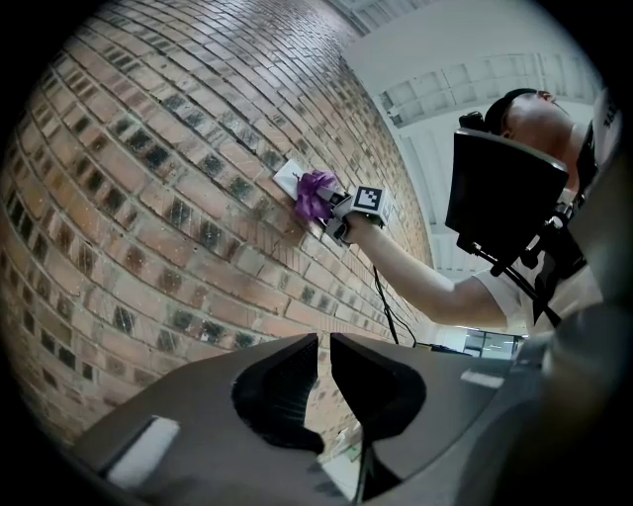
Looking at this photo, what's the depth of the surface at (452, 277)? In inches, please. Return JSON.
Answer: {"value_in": 94.8}
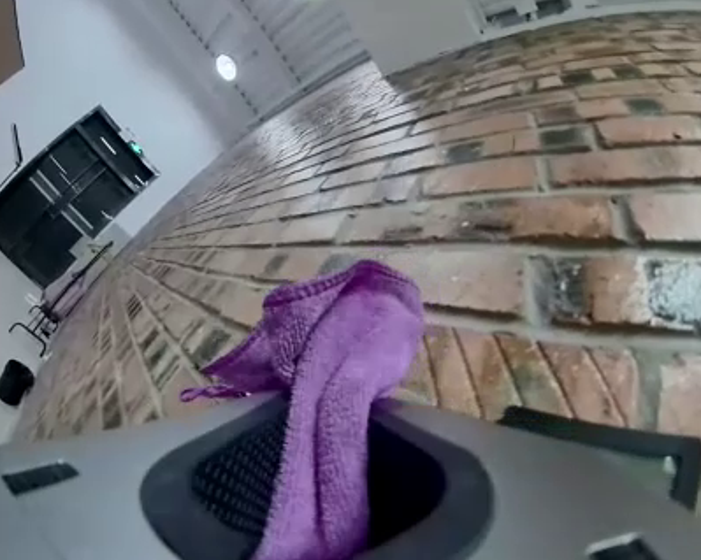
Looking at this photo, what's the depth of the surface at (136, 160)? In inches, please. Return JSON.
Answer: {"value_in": 145.7}
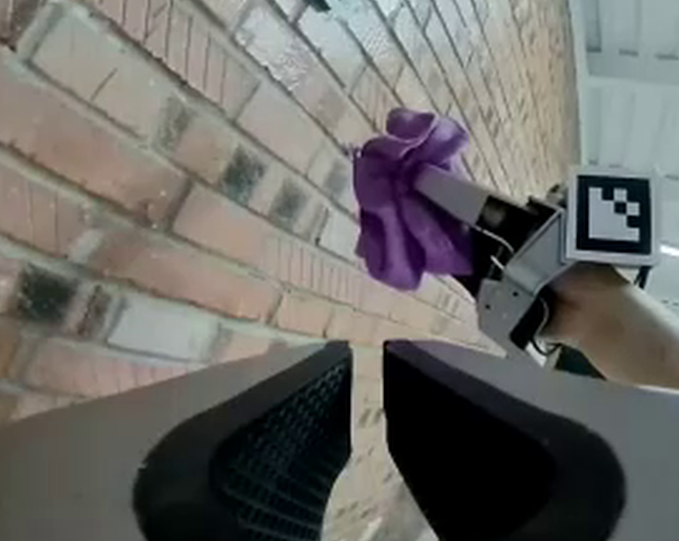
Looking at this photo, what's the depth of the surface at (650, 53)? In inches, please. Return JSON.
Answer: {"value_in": 56.8}
